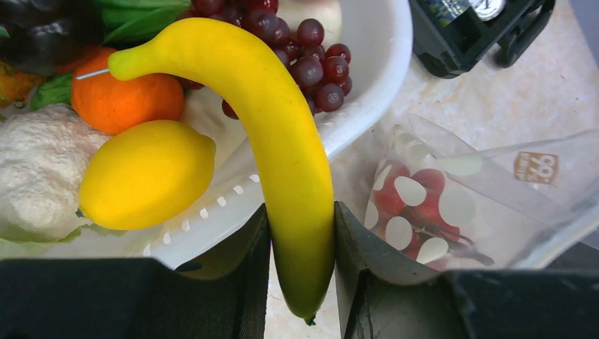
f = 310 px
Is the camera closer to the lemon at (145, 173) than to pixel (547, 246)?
No.
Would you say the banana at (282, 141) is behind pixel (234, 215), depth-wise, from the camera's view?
No.
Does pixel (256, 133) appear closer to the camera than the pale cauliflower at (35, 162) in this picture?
Yes.
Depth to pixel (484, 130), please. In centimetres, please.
Approx. 42.1 centimetres.
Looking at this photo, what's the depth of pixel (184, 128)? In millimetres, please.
Approx. 202 millimetres.
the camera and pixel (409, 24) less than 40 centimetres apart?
Yes.
